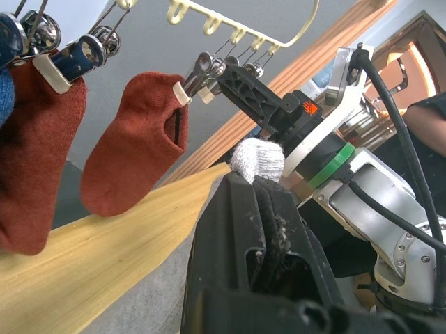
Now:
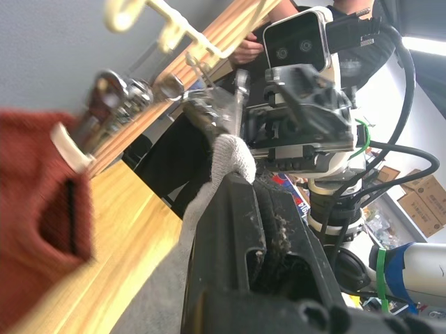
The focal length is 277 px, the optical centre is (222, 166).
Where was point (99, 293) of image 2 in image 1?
hidden
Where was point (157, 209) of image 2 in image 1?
hidden
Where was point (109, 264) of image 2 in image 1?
hidden
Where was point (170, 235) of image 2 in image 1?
hidden
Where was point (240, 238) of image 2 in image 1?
on the gripper
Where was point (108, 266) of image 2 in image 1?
hidden
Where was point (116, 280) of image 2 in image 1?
hidden
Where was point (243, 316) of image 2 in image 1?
on the gripper
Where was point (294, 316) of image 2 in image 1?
on the gripper
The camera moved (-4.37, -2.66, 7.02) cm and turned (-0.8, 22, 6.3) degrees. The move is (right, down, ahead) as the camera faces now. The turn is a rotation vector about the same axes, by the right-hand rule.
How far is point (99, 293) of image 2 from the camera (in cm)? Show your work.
In image 1: hidden, so can't triangulate
Depth ~ 33.9 cm
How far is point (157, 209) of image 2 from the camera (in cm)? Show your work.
In image 1: hidden, so can't triangulate
Depth ~ 57.4 cm
